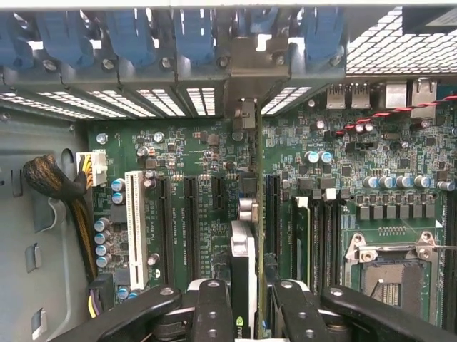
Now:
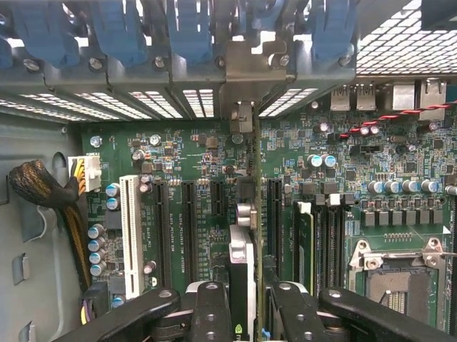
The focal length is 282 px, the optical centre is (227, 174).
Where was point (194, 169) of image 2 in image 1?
[196, 165]
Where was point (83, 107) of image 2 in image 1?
[93, 105]
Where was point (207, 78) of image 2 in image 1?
[209, 77]
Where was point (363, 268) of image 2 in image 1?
[359, 260]
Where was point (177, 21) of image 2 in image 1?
[182, 25]
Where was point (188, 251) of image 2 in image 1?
[190, 244]
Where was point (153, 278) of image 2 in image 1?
[157, 270]
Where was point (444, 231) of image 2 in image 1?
[436, 225]
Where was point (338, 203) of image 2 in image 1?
[334, 197]
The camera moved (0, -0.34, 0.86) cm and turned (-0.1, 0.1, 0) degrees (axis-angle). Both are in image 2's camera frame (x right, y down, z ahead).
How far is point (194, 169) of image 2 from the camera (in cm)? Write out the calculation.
Same point in image 1: (196, 165)
Lens distortion: small
Without the rotation = (196, 165) rotated by (0.1, -0.1, 0) degrees = (195, 165)
Shift in y = 165 - 169 = -4 px, too small to triangulate
Depth by eye ≈ 20.3 cm
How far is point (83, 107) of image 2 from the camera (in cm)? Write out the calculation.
Same point in image 1: (93, 105)
Lens distortion: small
Without the rotation = (93, 105) rotated by (0.1, -0.1, 0) degrees = (92, 104)
Shift in x = 92 - 83 = 9 px, too small to triangulate
Depth by eye ≈ 13.7 cm
